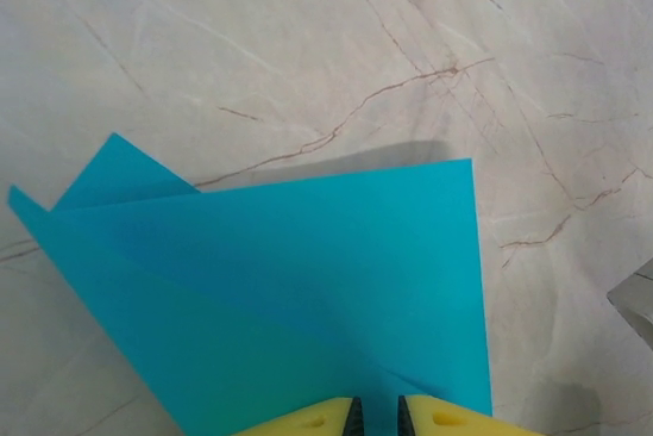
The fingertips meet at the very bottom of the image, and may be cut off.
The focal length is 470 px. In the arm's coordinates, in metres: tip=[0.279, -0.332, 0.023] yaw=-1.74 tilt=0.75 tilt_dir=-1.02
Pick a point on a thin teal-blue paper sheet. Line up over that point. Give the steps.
Thin teal-blue paper sheet: at (257, 303)
Going straight down, the gripper lands at: (367, 413)
Error right in the picture ≈ -0.023 m
Error up in the picture ≈ 0.024 m
Picture right, in the arm's axes = (cos(yaw), sin(yaw)) = (cos(-1.74), sin(-1.74)) = (-0.168, -0.986)
Picture up, in the arm's axes = (-sin(yaw), cos(yaw)) = (0.986, -0.168)
Move = error right · picture right + error up · picture up = -0.023 · (-0.168, -0.986) + 0.024 · (0.986, -0.168) = (0.028, 0.019) m
Goal = tip + move = (0.279, -0.332) + (0.028, 0.019) = (0.307, -0.313) m
Length of the move = √(0.028² + 0.019²) = 0.034 m
Lined up already (within 0.02 m)? 0.034 ≥ 0.02, so no
